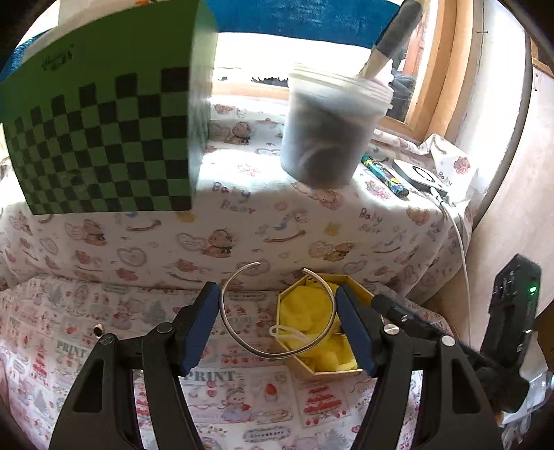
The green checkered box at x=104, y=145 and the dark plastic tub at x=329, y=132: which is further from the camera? The dark plastic tub is farther.
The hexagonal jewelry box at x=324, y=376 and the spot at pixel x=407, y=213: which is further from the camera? The spot at pixel x=407, y=213 is farther.
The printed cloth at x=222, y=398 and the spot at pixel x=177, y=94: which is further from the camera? The printed cloth at x=222, y=398 is farther.
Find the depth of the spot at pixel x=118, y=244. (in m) Roughly 0.171 m.
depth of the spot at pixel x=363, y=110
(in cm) It's 13.9 cm away.
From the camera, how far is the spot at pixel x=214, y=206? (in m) Looks like 0.163 m.
